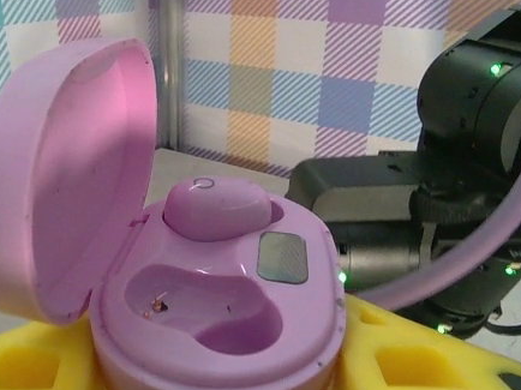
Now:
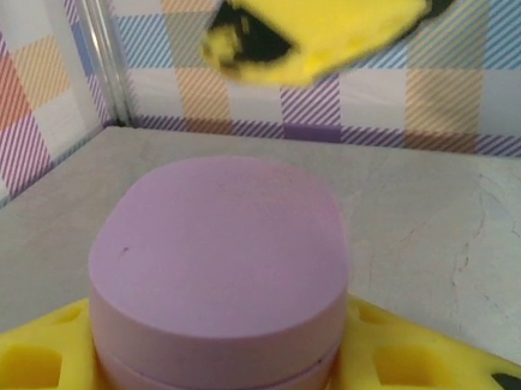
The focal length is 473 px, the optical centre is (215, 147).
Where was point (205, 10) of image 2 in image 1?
[266, 67]
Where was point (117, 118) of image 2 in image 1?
[167, 142]
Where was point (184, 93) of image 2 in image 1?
[231, 132]
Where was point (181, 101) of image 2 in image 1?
[227, 139]
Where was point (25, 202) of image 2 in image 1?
hidden
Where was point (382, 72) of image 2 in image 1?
[404, 144]
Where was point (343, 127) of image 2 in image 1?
hidden
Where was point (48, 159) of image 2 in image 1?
hidden
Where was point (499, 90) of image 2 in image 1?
hidden
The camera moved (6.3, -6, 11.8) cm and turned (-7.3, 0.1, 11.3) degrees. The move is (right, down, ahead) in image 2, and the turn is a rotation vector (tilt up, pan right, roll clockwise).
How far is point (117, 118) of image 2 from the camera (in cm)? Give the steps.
In image 1: (167, 142)
Lens distortion: small
Corrected for the turn = (167, 142) rotated by (7.3, -0.1, -11.3) degrees = (160, 91)
Shift in x = 160 - 117 = 43 px
Pixels from centre = 160 - 215 = -55 px
Depth = (focal length · move right - pixels from centre · move ahead) / shift = (473 · 6.3 - (-55) · 11.8) / 43 = (2979.9 - (-649)) / 43 = 3628.9 / 43 = 84.4 cm
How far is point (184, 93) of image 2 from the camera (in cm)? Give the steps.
In image 1: (231, 132)
Lens distortion: small
Corrected for the turn = (231, 132) rotated by (7.3, -0.1, -11.3) degrees = (221, 69)
Shift in x = 221 - 184 = 37 px
Pixels from centre = 221 - 215 = 6 px
Depth = (focal length · move right - pixels from centre · move ahead) / shift = (473 · 6.3 - 6 · 11.8) / 37 = (2979.9 - 70.8) / 37 = 2909.1 / 37 = 78.6 cm
